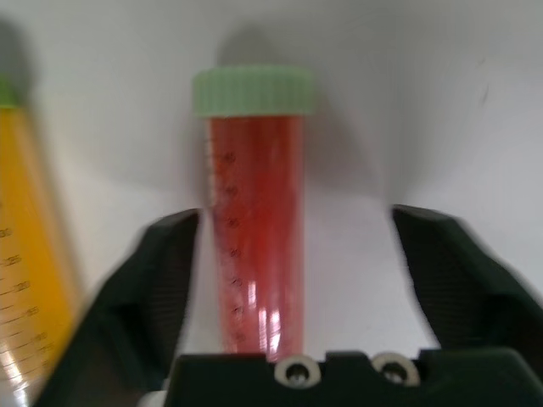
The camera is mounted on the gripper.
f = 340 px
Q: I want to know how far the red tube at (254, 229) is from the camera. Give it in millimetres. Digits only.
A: 92
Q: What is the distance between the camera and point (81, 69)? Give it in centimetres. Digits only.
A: 10.7
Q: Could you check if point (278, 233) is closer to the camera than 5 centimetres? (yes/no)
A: no
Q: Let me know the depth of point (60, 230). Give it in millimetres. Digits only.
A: 120
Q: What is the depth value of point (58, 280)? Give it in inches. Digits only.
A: 4.8
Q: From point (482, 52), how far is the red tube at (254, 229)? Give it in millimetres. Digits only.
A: 87
